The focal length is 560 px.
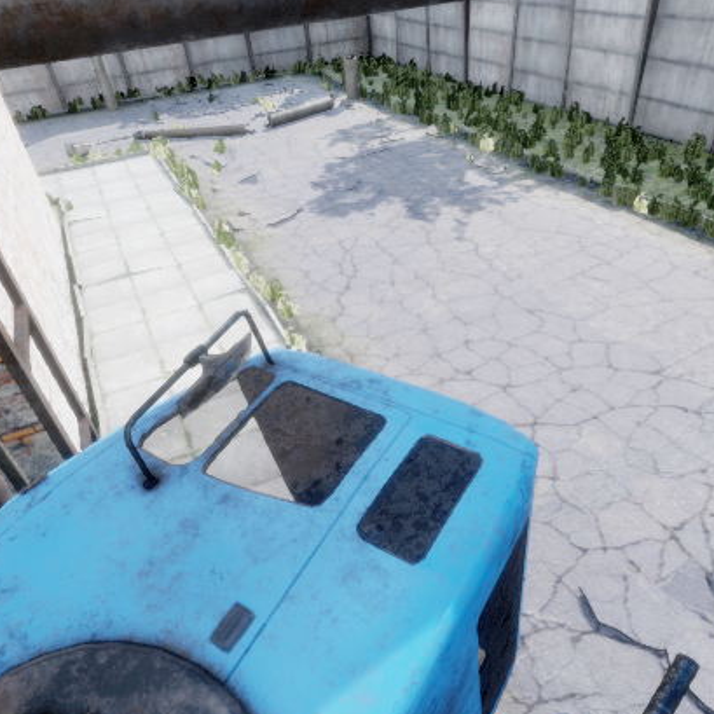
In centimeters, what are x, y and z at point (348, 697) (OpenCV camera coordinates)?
(-3, 124, 190)

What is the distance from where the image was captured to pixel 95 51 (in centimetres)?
288

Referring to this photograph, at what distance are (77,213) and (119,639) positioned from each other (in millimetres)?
15322

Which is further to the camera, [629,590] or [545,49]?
[545,49]

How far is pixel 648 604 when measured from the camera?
515cm

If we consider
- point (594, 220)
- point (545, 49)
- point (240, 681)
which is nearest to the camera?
point (240, 681)

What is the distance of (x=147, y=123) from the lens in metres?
23.2

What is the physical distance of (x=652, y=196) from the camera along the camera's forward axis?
13304mm

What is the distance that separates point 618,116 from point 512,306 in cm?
1118

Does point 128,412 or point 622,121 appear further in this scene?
point 622,121

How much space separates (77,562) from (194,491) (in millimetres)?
608

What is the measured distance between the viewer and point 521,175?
15.1 m

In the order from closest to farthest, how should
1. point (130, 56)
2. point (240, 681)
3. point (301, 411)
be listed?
point (240, 681) → point (301, 411) → point (130, 56)

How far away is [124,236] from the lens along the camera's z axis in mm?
13957

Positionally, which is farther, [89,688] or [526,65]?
[526,65]

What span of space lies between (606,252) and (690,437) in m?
5.29

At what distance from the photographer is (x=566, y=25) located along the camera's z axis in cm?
1858

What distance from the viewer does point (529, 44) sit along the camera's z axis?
2023 cm

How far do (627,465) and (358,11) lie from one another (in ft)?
18.8

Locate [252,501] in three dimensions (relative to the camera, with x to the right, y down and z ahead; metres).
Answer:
(-0.50, 0.70, 2.60)

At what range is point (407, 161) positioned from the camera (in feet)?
55.0

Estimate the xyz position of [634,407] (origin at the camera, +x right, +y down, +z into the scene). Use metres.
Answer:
(3.79, 0.73, 7.52)

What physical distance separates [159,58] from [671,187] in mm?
22782
